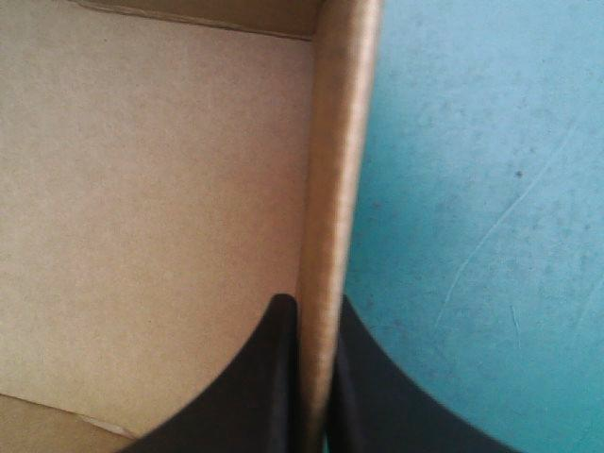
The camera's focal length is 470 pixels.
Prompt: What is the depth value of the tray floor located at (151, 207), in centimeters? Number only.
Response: 18

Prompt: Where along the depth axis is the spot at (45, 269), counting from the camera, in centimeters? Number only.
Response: 19

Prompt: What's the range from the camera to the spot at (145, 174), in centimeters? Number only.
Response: 18

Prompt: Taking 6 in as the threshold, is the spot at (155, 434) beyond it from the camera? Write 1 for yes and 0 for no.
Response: 0

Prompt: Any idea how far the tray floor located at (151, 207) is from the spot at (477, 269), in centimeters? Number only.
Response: 13

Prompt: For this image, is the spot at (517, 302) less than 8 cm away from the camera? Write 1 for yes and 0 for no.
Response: 0

